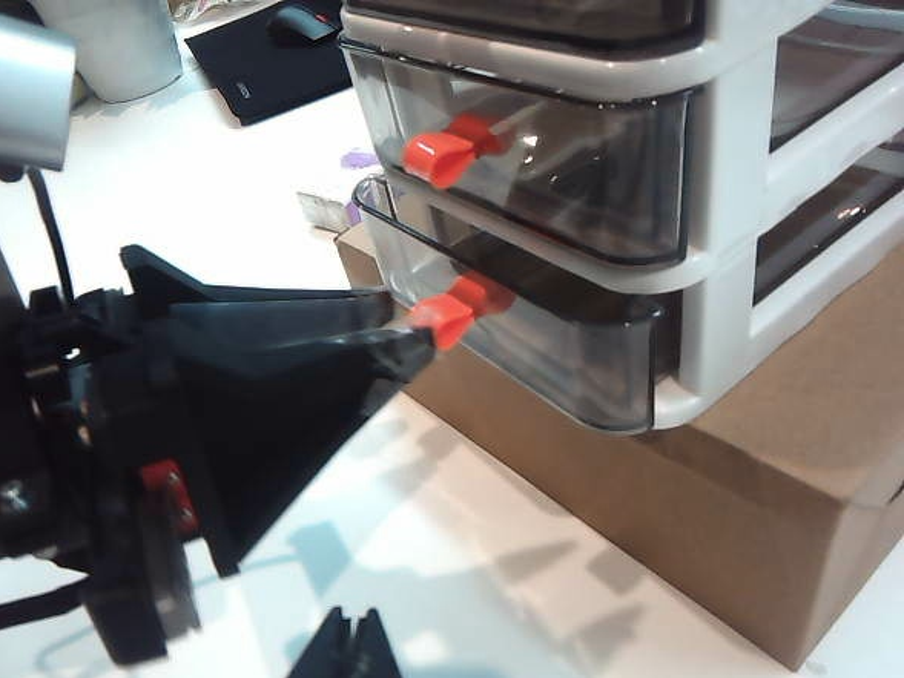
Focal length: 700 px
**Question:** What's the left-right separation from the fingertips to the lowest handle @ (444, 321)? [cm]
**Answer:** About 1.3 centimetres right, I think.

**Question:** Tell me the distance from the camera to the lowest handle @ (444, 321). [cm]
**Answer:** The depth is 21.6 centimetres.

